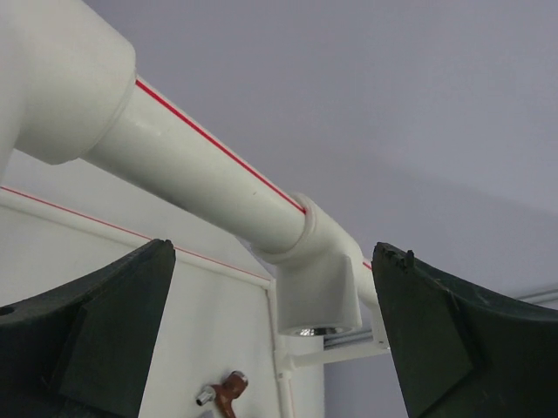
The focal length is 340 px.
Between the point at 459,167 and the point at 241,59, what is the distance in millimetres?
454

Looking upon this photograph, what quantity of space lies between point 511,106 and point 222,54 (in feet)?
1.610

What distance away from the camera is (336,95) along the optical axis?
58.2cm

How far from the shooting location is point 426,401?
9.8 centimetres

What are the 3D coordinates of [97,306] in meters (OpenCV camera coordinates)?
(-0.046, 0.024, 0.086)

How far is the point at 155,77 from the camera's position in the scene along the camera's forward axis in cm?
58.4

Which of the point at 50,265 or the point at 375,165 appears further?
the point at 375,165

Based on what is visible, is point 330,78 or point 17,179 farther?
point 330,78

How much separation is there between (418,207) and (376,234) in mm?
114

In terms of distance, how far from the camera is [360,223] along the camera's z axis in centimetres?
77.2

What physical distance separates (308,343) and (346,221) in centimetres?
40.2

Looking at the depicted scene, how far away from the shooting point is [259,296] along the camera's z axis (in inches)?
32.37

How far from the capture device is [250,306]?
30.56 inches

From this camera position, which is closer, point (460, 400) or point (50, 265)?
point (460, 400)

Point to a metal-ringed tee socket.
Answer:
(318,292)

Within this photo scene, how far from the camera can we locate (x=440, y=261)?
0.834 m

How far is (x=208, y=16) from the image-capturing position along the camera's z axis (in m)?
0.516

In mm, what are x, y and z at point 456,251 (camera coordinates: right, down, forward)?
(419, 96, 807)
